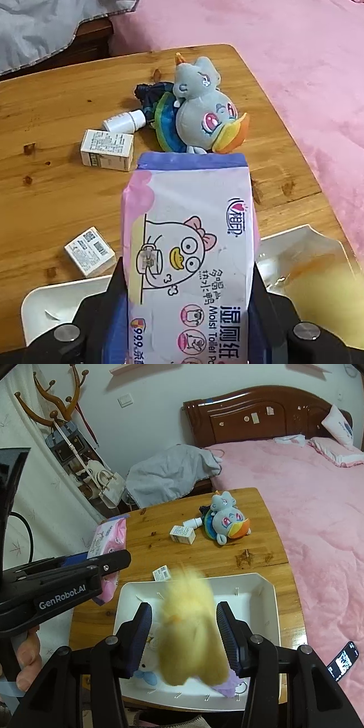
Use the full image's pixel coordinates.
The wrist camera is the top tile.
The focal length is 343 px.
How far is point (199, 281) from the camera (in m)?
0.10
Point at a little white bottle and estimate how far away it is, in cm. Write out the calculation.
Location: (125, 121)
Endpoints: (103, 127), (145, 120)
Size in pixels = √((145 − 103)² + (127 − 120)²) = 43 px
Actual size ≈ 5.3 cm
Depth = focal length × actual size ÷ size in pixels = 343 × 5.3 ÷ 43 = 42.3 cm
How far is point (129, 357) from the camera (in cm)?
9.4
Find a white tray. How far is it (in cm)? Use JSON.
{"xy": [39, 304], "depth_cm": 29.7}
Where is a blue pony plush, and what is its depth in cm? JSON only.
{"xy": [206, 115], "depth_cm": 37.5}
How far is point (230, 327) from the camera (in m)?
0.09
